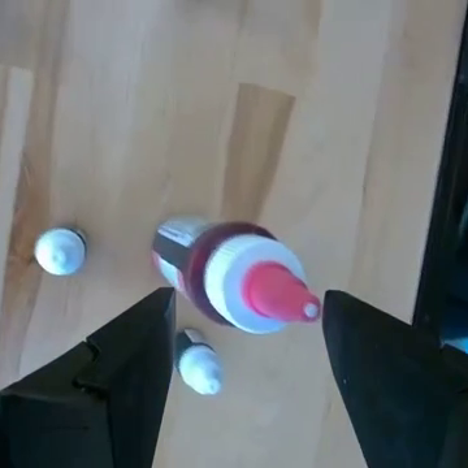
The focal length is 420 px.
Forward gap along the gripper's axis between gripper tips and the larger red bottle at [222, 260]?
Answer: 0.01 m in the pointing direction.
